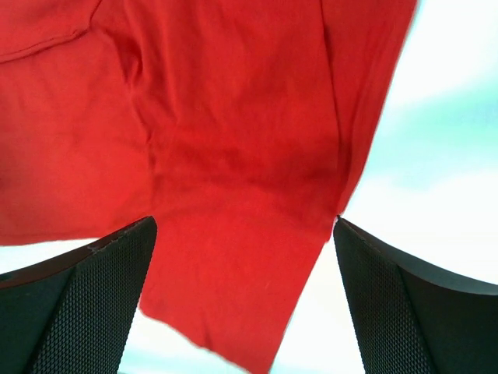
<question>Can you confirm the jaws are lined up with the red shirt at (218, 156) to within 2 cm? Answer yes or no.</question>
<answer>no</answer>
<question>What's the forward offset of the red shirt at (218, 156) from the fingertips along the tool axis (cm)?</question>
<answer>approx. 9.4 cm</answer>
